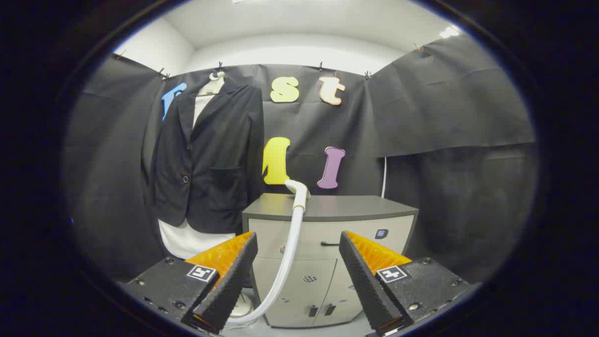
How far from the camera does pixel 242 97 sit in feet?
1.67

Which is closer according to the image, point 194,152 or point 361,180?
point 194,152

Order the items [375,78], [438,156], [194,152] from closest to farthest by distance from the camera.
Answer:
[194,152] → [438,156] → [375,78]

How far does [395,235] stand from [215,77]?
3.192ft

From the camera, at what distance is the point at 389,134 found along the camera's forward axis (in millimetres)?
825

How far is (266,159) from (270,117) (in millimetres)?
306

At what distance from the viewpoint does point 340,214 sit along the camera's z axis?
393 mm

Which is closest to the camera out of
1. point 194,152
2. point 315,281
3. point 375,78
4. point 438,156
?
point 315,281

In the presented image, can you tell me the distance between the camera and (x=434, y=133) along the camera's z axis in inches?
20.01

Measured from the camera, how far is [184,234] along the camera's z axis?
404 millimetres

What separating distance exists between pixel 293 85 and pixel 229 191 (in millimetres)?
912

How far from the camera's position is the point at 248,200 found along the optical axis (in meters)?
0.52

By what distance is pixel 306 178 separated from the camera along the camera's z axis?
0.97m

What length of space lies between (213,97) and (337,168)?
32.19 inches

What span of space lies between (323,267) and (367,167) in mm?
779

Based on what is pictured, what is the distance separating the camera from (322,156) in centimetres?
98.3

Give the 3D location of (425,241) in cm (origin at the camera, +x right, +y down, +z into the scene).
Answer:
(67.0, 44.0, 55.8)

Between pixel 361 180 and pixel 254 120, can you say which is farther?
pixel 361 180

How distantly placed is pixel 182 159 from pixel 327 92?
961 millimetres

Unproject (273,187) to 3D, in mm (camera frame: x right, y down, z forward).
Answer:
(-156, 134, 954)

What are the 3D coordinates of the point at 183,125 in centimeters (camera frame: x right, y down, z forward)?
(-42.5, -18.2, 45.1)

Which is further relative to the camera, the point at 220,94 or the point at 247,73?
the point at 247,73

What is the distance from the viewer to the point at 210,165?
1.501ft
